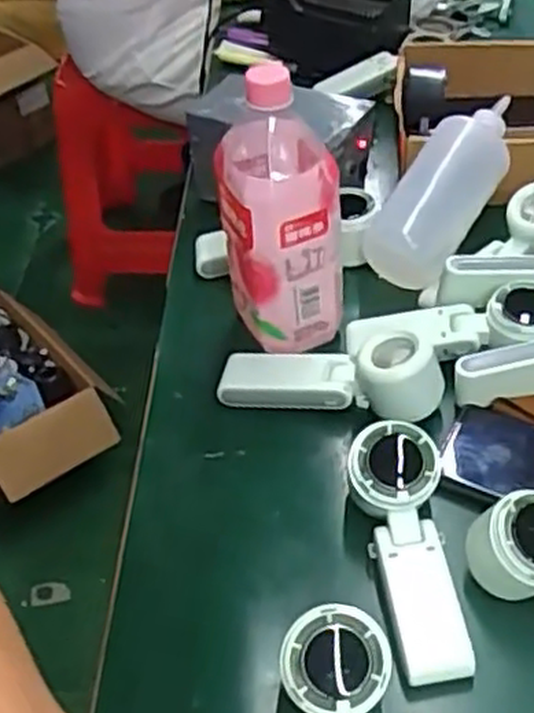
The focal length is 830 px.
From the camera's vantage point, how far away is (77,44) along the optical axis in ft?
4.820

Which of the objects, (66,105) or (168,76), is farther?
(66,105)

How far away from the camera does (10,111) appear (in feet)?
7.292

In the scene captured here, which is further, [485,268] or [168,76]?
[168,76]

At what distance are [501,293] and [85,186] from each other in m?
1.494

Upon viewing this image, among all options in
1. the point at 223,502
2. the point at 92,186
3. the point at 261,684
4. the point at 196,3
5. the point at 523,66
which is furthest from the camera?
the point at 92,186

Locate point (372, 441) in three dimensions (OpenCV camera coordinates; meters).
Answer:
(0.068, 0.055, 0.530)

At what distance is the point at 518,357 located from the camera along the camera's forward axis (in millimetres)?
599

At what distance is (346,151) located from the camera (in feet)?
2.521

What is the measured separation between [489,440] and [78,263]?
4.781 feet

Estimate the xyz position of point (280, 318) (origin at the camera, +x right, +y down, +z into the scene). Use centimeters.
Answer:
(1.1, -2.9, 64.4)

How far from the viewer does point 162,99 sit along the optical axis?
1.438 meters

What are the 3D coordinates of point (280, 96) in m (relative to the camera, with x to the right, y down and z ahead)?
(0.010, -0.170, 0.559)

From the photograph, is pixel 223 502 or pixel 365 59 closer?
pixel 223 502

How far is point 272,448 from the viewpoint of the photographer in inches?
23.94

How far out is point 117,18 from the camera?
1.405 meters

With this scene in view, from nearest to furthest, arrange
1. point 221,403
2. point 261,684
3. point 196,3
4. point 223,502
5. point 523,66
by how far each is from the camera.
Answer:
point 261,684, point 223,502, point 221,403, point 523,66, point 196,3

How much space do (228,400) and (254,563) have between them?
0.491ft

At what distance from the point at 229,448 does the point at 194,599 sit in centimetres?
12.9

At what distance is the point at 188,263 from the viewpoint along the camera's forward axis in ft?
2.521

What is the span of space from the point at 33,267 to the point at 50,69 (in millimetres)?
534

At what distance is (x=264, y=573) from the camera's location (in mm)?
525

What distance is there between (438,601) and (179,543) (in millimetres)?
175
